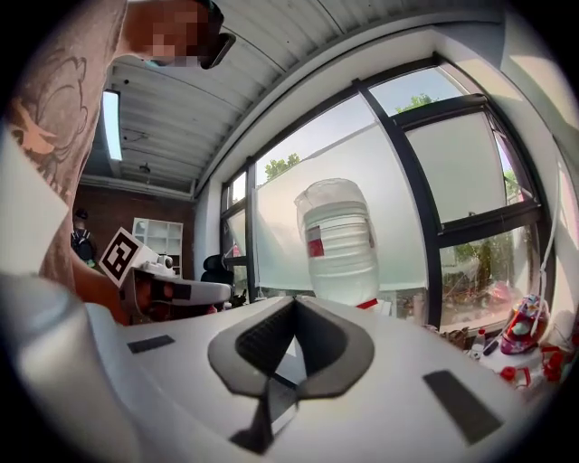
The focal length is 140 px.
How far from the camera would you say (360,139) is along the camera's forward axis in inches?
36.24

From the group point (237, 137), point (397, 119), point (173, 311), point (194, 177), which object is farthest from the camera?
point (194, 177)

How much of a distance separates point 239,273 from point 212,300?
2.046 m

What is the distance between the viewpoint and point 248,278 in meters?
1.566

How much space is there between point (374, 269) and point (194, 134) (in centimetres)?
259.7

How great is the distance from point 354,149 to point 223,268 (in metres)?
1.592

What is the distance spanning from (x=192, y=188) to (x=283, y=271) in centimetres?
280.9

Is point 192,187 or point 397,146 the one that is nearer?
point 397,146

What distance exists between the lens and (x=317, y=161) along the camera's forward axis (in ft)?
3.893

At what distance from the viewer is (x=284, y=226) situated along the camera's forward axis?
138.6 cm

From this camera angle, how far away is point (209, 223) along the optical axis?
216.3 centimetres

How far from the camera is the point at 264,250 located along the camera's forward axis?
1.571m

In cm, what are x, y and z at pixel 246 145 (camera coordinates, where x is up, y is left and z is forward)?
(117.5, 62.0, 164.6)

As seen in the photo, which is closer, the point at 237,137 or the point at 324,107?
the point at 324,107

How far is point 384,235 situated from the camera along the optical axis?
798 millimetres

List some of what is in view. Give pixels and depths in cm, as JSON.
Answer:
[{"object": "bottle", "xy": [341, 243], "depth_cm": 39.7}]

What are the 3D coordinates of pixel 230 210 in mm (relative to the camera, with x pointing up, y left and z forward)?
(344, 1026, 2155)

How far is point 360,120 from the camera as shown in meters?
0.919
